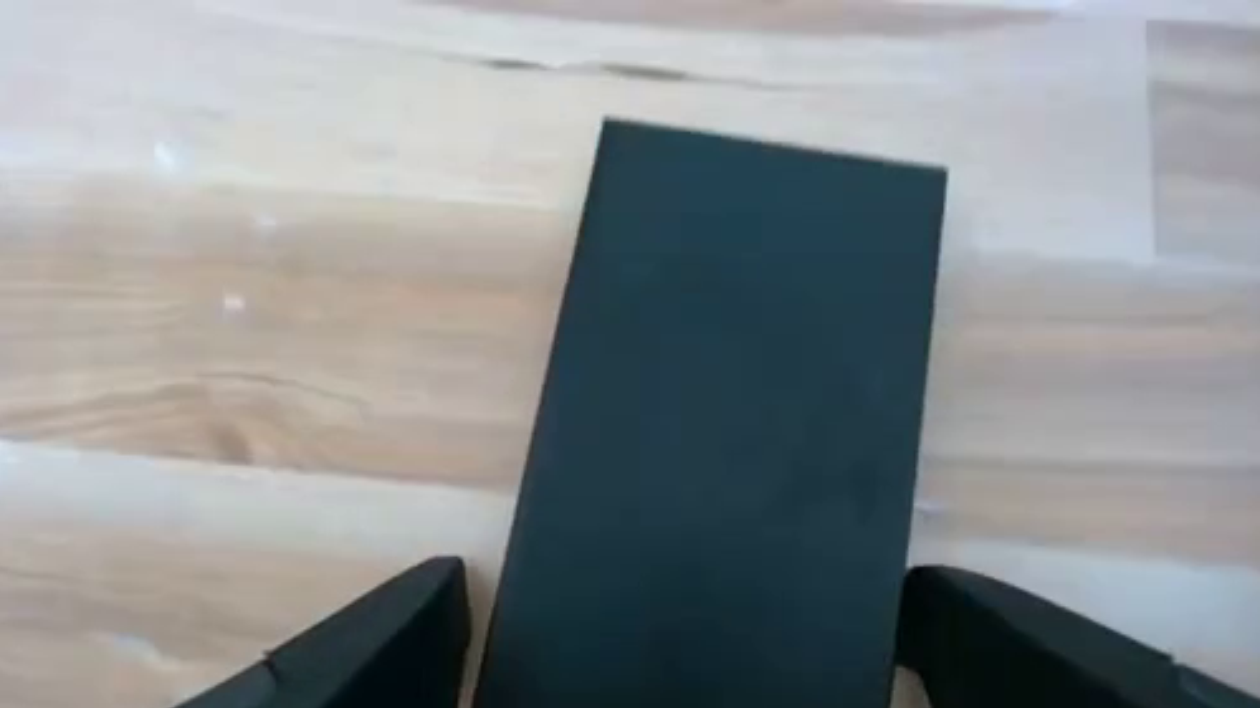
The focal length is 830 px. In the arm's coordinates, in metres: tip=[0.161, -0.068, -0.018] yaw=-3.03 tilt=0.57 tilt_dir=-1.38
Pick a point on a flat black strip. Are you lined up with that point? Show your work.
Flat black strip: at (691, 506)
Going straight down, the gripper lands at: (714, 593)
Gap right in the picture ≈ -0.004 m
Gap up in the picture ≈ 0.010 m
Picture right, in the arm's axes = (cos(yaw), sin(yaw)) = (cos(-3.03), sin(-3.03)) = (-0.994, -0.111)
Picture up, in the arm's axes = (-sin(yaw), cos(yaw)) = (0.111, -0.994)
Move = gap right × picture right + gap up × picture up = -0.004 × (-0.994, -0.111) + 0.010 × (0.111, -0.994) = (0.005, -0.009) m
Target = tip + move = (0.161, -0.068) + (0.005, -0.009) = (0.166, -0.077) m
Distance to move = √(0.005² + (-0.009)²) = 0.010 m
Lined up (within 0.02 m)? 0.010 < 0.02, so yes
